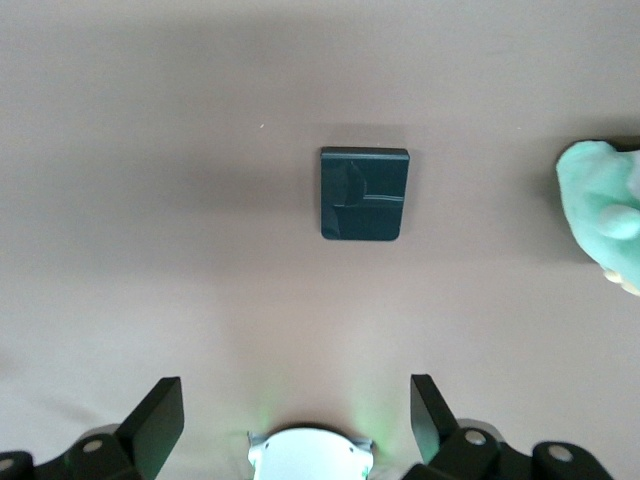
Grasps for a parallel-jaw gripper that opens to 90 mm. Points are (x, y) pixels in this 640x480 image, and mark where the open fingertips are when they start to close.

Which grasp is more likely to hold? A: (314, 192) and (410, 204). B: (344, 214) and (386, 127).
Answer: A

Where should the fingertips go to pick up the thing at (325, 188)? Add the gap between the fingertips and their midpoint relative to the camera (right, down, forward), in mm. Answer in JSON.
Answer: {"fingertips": [[310, 195], [414, 197]], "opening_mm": 90, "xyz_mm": [35, -39, 337]}

